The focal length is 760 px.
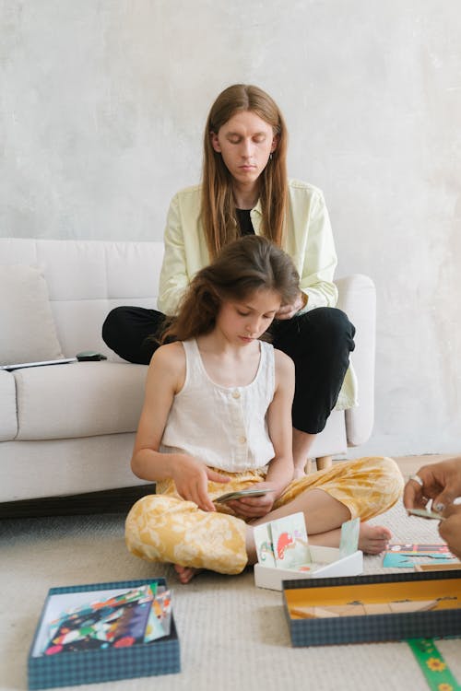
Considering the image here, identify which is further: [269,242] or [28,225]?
[28,225]

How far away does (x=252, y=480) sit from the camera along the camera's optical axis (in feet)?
5.60

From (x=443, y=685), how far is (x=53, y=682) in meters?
0.52

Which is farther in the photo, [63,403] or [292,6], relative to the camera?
[292,6]

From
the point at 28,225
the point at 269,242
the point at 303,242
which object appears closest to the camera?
the point at 269,242

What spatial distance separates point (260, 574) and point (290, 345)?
675 mm

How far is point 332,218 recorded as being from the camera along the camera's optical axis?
117 inches

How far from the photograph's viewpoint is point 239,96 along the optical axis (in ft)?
6.53

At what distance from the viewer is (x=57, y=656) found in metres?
1.04

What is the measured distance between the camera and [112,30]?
2.83 m

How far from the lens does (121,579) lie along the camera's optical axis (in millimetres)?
1548

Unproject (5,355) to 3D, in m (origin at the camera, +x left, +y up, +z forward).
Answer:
(0.67, -0.03, 2.27)

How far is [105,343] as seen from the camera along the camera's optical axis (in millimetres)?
2336

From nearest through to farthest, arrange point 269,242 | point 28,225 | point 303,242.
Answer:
1. point 269,242
2. point 303,242
3. point 28,225

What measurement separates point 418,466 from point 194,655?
71.4 inches

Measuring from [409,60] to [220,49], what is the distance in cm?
74

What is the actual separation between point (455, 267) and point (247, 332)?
5.44 feet

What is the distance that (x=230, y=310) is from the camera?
167 cm

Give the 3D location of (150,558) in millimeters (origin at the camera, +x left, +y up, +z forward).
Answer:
(155, -415, 1482)

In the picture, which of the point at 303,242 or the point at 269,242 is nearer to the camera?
the point at 269,242

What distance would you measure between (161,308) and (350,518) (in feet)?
2.61

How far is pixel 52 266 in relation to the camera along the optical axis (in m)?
2.58

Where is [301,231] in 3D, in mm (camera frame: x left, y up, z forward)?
(-193, 312, 2090)
